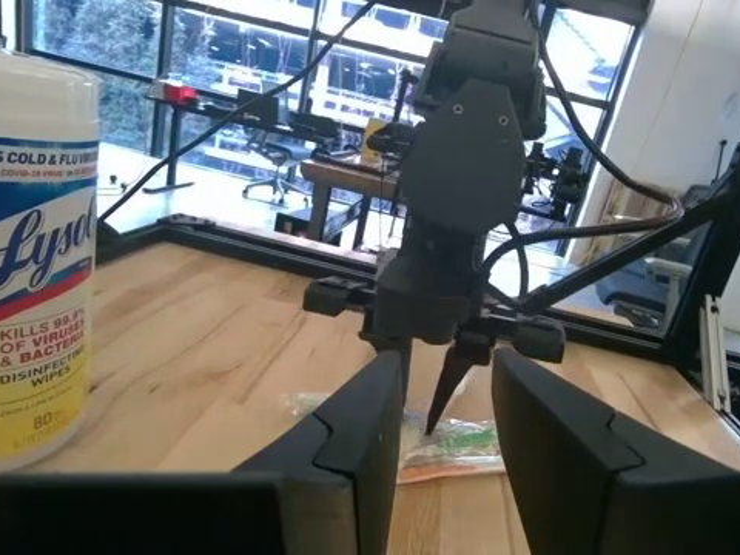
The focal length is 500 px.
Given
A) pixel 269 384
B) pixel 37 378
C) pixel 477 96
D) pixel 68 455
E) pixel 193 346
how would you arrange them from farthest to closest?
pixel 193 346 > pixel 269 384 > pixel 68 455 > pixel 37 378 > pixel 477 96

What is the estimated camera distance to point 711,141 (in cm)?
368.0

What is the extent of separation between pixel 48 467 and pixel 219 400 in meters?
0.116

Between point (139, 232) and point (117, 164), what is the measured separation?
451.2cm

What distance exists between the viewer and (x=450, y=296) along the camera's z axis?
0.279m

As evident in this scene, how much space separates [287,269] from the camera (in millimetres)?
699

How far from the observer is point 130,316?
0.483m

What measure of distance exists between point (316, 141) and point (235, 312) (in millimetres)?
3415

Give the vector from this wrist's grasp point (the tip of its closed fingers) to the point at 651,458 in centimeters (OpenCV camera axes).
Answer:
(1.6, 0.2, -5.0)

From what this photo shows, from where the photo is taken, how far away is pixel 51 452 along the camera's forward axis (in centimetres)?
30.2

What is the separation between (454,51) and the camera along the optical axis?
12.37 inches

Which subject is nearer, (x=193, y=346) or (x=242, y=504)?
(x=242, y=504)

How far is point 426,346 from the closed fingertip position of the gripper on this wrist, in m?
0.452

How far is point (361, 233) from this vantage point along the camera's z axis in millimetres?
2833

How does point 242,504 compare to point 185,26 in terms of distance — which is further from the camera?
point 185,26

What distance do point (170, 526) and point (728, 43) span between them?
4740 mm

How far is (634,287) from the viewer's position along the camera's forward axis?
2340 mm

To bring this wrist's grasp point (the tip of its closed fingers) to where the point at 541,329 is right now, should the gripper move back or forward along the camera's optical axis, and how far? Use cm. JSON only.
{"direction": "forward", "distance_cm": 20.9}

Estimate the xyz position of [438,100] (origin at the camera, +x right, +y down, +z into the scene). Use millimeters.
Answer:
(44, -111, 312)

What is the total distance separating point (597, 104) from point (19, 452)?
460.0 centimetres

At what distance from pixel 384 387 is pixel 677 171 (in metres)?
4.526

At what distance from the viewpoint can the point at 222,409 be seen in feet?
1.226

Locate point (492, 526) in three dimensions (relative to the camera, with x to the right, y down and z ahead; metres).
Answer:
(0.078, 0.158, 0.309)

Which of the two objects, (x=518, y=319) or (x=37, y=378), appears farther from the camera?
(x=518, y=319)

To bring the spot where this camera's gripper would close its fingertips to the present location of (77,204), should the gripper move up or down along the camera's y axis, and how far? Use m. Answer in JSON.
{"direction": "up", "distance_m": 0.058}

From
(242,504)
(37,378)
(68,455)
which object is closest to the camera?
(242,504)

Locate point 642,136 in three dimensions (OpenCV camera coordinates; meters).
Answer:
(2.174, -1.128, 3.829)
